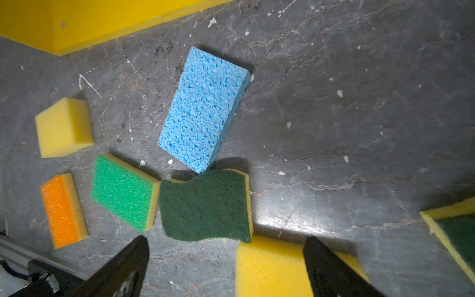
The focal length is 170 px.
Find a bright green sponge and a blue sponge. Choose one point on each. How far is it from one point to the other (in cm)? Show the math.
Bright green sponge: at (124, 190), depth: about 23.3 cm
Blue sponge: at (213, 81), depth: about 18.4 cm
Difference across the image: about 17.8 cm
Depth difference = 23.3 - 18.4 = 4.9 cm
Distance = sqrt(difference across the image^2 + depth difference^2) = sqrt(17.8^2 + 4.9^2) = 18.5 cm
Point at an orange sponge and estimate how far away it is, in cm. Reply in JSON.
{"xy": [58, 190], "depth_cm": 29.5}
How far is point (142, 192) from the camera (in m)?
0.222
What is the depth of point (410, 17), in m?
0.133
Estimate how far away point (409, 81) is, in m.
0.136
